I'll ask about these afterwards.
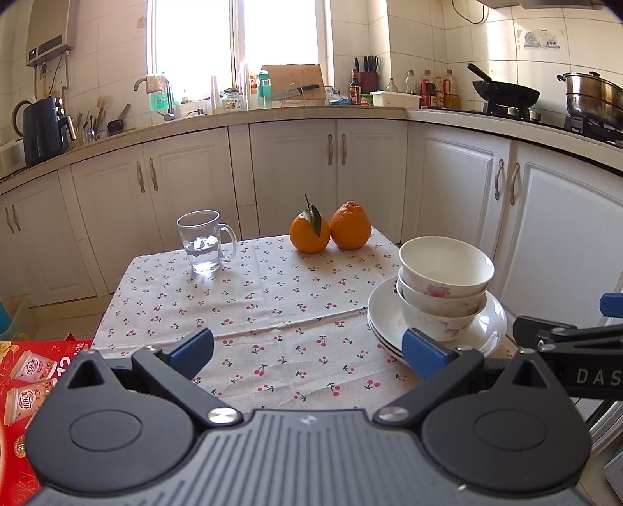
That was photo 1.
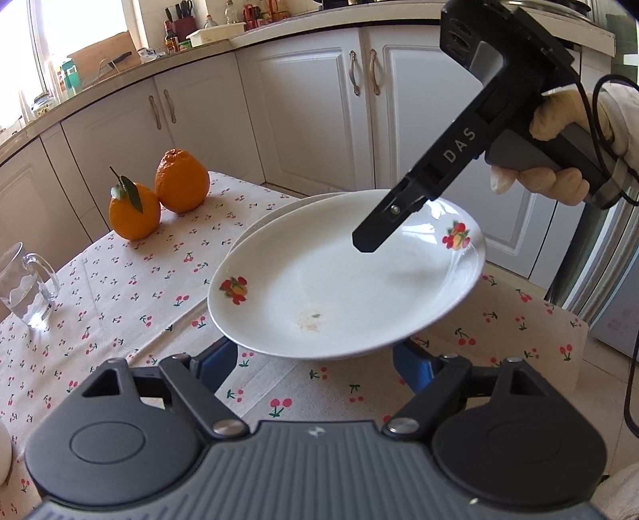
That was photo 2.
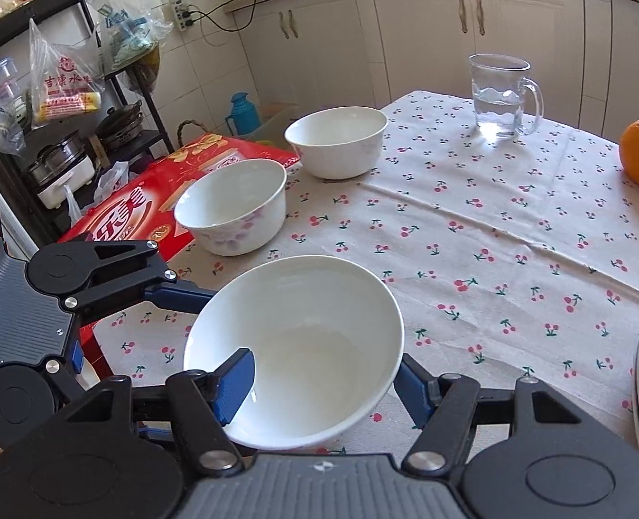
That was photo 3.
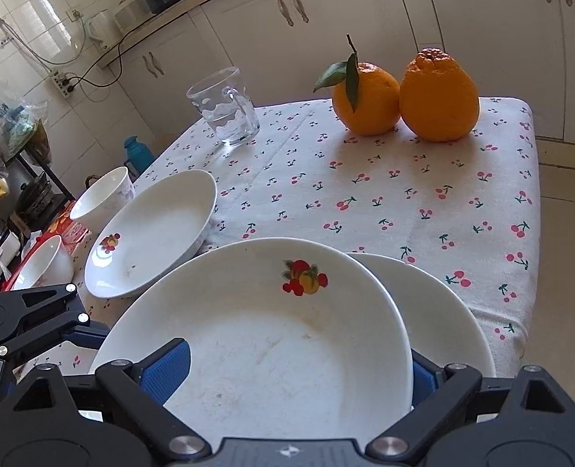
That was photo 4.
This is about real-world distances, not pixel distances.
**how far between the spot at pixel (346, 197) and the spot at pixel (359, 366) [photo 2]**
Around 12.7 cm.

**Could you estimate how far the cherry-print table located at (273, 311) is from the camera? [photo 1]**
Around 40.9 cm.

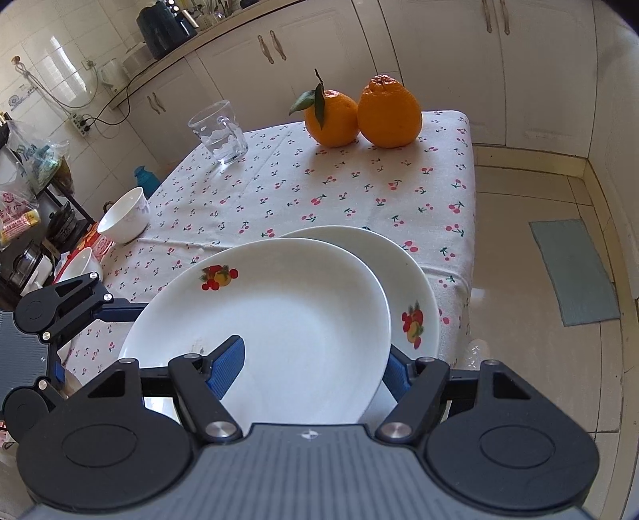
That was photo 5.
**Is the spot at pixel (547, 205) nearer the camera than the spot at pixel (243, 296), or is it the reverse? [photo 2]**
The spot at pixel (243, 296).

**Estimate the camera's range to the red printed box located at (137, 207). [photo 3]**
Around 51.9 cm.

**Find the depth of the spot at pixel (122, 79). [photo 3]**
Around 122.2 cm.

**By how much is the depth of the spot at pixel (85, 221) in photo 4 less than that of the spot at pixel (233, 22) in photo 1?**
83.5 cm.

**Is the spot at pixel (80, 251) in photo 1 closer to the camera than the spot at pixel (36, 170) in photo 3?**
No.

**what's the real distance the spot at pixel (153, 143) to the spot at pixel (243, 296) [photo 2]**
Around 106.8 cm.

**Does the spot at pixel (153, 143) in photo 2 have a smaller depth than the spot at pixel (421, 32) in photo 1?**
Yes.

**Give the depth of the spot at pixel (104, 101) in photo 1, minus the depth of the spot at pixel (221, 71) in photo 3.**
-45.9 cm.

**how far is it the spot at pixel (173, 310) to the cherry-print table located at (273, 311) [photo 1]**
Around 15.8 cm.

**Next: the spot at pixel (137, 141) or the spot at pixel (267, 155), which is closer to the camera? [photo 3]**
The spot at pixel (267, 155).

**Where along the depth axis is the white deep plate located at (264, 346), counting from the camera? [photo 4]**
Around 16.4 cm.

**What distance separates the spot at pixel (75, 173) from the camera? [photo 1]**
Around 92.1 cm.

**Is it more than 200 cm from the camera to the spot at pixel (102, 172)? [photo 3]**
No.

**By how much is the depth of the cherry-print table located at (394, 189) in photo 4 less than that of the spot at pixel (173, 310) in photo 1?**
12.1 cm.

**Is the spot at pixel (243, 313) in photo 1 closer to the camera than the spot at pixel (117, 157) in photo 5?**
Yes.

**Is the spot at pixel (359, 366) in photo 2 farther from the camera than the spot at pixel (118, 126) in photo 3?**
No.

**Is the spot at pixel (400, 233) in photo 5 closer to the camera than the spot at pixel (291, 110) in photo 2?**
Yes.

